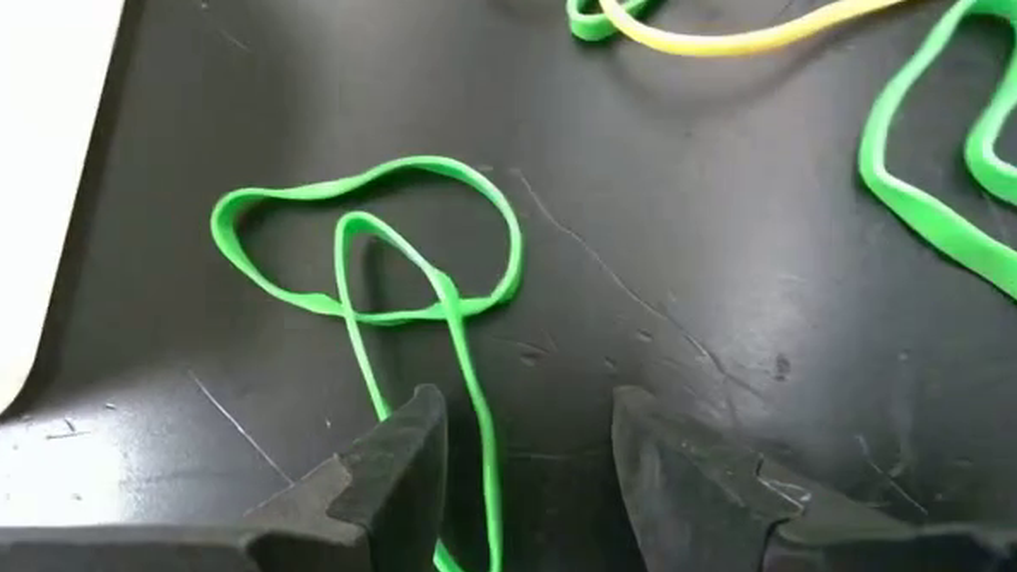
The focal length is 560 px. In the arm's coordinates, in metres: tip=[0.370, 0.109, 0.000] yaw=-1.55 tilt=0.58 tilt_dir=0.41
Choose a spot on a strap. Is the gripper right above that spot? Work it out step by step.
Strap: pixel (961, 240)
Where the gripper would land: (536, 410)
Offset right in the picture ≈ 0.078 m
Offset up in the picture ≈ 0.029 m
Picture right, in the arm's axes = (cos(yaw), sin(yaw)) = (cos(-1.55), sin(-1.55)) = (0.021, -1.000)
Picture up, in the arm's axes = (-sin(yaw), cos(yaw)) = (1.000, 0.021)
Move = offset right × picture right + offset up × picture up = 0.078 × (0.021, -1.000) + 0.029 × (1.000, 0.021) = (0.031, -0.077) m
Target = tip + move = (0.370, 0.109) + (0.031, -0.077) = (0.401, 0.032) m
Length of the move = √(0.031² + (-0.077)²) = 0.083 m
Lined up (within 0.02 m)? 0.083 ≥ 0.02, so no
